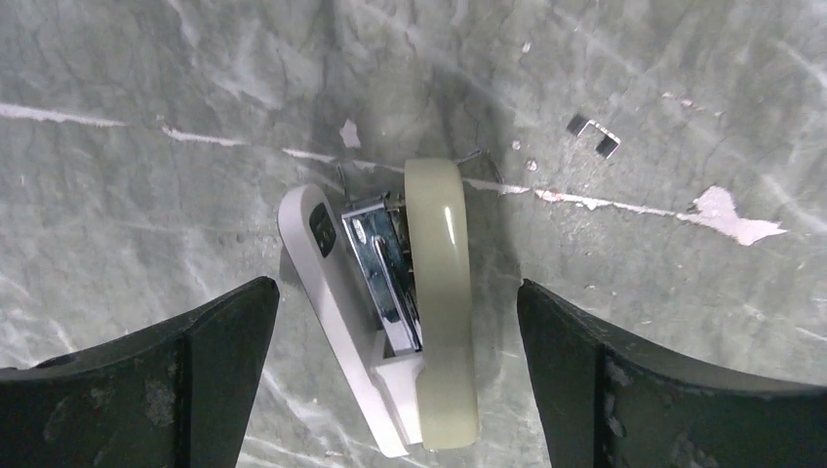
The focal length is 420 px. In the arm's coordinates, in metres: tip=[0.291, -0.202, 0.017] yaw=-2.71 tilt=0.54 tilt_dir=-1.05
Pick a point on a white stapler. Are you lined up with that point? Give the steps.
White stapler: pixel (380, 255)
Where the gripper would land: (395, 286)
Offset right in the image ≈ -0.003 m
Offset up in the image ≈ 0.018 m
Image right, in the arm's axes = (cos(yaw), sin(yaw)) = (cos(-2.71), sin(-2.71)) = (-0.908, -0.418)
Image up, in the arm's axes = (-sin(yaw), cos(yaw)) = (0.418, -0.908)
Move = offset right × image right + offset up × image up = -0.003 × (-0.908, -0.418) + 0.018 × (0.418, -0.908) = (0.010, -0.015) m
Target = tip + move = (0.291, -0.202) + (0.010, -0.015) = (0.301, -0.217) m
Distance to move = √(0.010² + (-0.015)²) = 0.018 m
Lined up (within 0.02 m)? 0.018 < 0.02, so yes
